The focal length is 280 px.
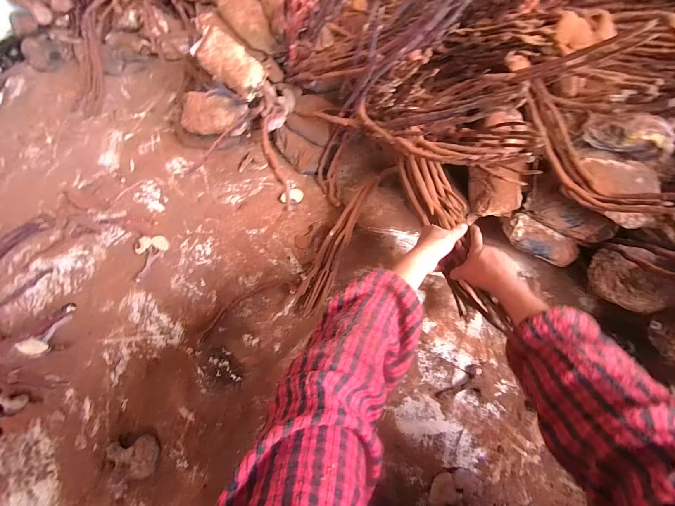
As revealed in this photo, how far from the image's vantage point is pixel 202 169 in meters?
0.963

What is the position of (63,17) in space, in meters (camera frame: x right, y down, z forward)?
(-1.220, -1.049, 1.263)

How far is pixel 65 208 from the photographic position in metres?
0.889

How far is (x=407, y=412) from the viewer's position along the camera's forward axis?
58.5cm

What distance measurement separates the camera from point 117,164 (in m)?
1.008

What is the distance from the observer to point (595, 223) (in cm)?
61.5

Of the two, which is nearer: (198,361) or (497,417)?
(497,417)

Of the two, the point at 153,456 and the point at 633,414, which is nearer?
the point at 633,414

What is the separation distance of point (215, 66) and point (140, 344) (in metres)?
0.728

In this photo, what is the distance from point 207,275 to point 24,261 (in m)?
0.605

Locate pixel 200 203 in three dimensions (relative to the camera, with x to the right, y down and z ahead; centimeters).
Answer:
(-42.8, -15.5, 89.1)

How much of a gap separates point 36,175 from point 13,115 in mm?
466

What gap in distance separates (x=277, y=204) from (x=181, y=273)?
0.330 metres

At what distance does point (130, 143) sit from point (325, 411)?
4.073 ft

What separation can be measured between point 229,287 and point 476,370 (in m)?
0.619

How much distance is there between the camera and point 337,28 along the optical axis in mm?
858

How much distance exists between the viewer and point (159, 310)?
2.408 ft

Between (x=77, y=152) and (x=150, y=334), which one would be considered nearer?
(x=150, y=334)

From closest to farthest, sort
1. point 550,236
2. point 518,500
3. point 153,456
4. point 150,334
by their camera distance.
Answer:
point 518,500 → point 153,456 → point 550,236 → point 150,334

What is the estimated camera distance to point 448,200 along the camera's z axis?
1.863 feet

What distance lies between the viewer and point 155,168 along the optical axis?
3.228ft

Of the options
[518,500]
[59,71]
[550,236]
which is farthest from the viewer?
[59,71]

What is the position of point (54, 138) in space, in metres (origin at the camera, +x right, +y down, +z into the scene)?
(-1.097, -0.446, 1.101)
